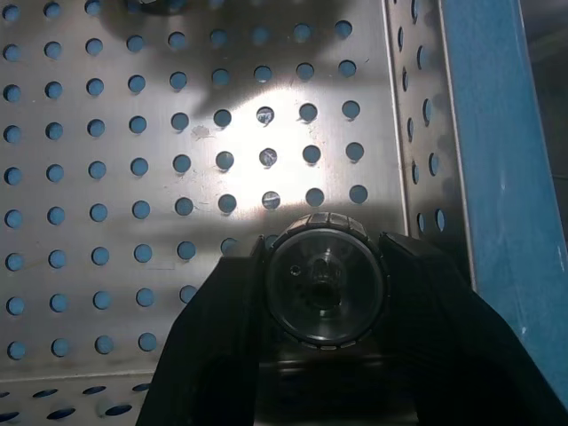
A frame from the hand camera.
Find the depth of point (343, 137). Somewhere near 4.9 inches.
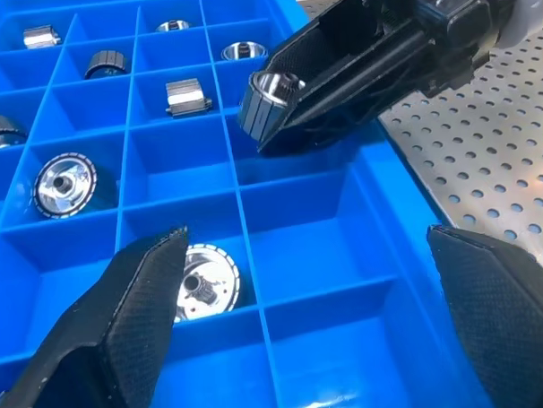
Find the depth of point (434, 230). Somewhere near 3.9 inches.
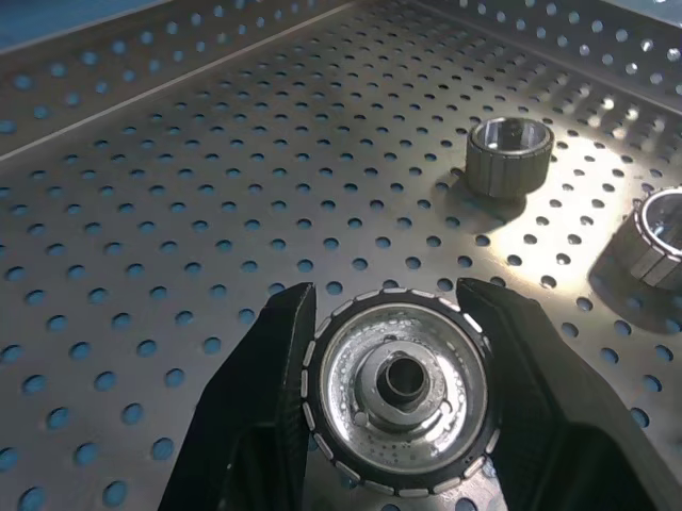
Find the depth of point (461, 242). Somewhere near 6.9 inches.
